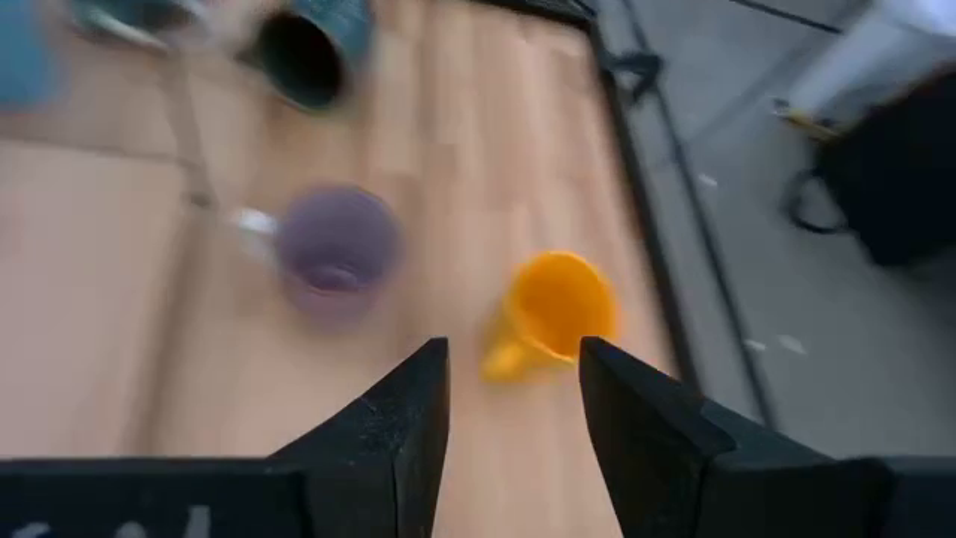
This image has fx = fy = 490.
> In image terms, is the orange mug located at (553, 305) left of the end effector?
No
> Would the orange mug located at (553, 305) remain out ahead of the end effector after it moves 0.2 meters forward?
Yes
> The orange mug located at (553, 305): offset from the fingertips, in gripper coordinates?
0.055 meters to the right / 0.112 meters down / 0.276 meters forward
